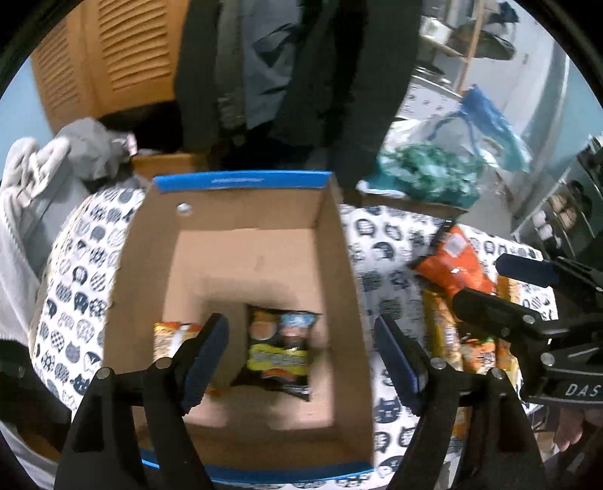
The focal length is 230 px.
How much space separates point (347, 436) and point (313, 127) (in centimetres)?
60.6

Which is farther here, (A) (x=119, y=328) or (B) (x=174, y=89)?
(B) (x=174, y=89)

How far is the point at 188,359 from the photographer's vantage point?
0.238 ft

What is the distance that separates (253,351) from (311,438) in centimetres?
12.9

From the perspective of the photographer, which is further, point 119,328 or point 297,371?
point 297,371

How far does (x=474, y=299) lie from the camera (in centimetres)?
8.8

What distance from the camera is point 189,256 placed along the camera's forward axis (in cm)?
31.2

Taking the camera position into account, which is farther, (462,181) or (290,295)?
(462,181)

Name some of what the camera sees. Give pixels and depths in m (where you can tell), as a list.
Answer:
- orange-yellow pack (172, 336): 0.216 m
- cardboard box (241, 211): 0.305 m
- louvred wooden door (113, 49)
- orange snack bag (452, 264): 0.252 m
- black-and-yellow snack pack (281, 349): 0.230 m
- cat-print cloth (381, 245): 0.337 m

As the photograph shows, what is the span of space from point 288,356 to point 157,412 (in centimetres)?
19.4

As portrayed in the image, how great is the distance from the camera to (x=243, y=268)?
312 mm

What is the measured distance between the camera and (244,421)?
0.691ft

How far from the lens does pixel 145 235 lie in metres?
0.23

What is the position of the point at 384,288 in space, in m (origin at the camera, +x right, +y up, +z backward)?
(0.118, -0.048, -0.302)

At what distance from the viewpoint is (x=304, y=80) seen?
16.33 inches

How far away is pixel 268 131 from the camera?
1.733 ft

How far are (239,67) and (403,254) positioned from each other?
47.9cm

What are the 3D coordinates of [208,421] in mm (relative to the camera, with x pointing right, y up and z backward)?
(-108, -197, -204)
